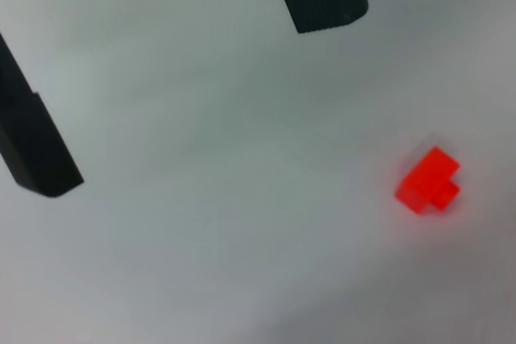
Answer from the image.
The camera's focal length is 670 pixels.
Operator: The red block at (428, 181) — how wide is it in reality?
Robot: approximately 2.0 cm
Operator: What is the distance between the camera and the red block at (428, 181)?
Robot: approximately 19.8 cm
